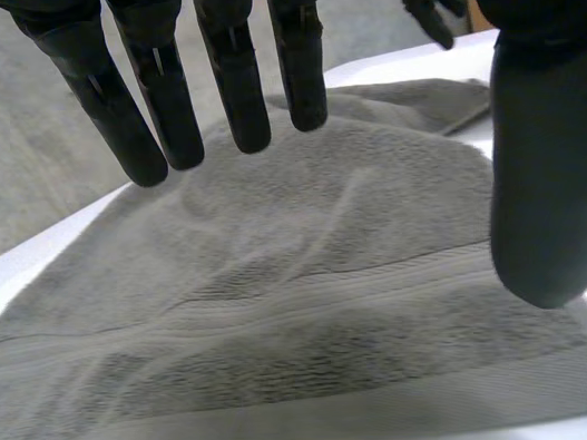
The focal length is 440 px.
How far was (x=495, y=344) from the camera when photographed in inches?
6.61

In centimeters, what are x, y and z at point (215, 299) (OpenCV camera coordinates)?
(-4.6, 4.7, 25.6)

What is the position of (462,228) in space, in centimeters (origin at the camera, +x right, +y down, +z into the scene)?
(9.1, 0.5, 23.4)

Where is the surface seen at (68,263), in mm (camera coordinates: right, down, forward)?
(-207, 40, 399)

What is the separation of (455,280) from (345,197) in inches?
4.45

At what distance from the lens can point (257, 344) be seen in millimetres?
209

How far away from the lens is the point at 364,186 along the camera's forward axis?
300mm

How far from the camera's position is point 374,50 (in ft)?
3.510

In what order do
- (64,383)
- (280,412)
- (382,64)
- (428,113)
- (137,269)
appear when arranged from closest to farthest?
1. (280,412)
2. (64,383)
3. (137,269)
4. (428,113)
5. (382,64)

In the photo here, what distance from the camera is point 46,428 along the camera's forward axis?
8.40 inches

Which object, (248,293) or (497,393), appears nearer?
(497,393)

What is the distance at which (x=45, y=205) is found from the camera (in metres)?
0.649

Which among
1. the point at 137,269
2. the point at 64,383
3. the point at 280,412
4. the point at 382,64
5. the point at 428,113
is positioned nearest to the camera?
the point at 280,412

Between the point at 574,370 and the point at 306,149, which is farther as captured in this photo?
the point at 306,149

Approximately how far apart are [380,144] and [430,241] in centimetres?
11.3

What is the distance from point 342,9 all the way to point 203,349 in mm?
950

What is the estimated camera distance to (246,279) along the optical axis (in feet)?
0.861

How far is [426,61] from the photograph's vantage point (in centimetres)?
66.3

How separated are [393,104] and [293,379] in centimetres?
33.8

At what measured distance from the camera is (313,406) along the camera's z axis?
172 millimetres

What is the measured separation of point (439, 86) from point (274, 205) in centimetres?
21.3

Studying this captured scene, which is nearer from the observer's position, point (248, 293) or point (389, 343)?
point (389, 343)

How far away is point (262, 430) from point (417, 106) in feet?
1.136
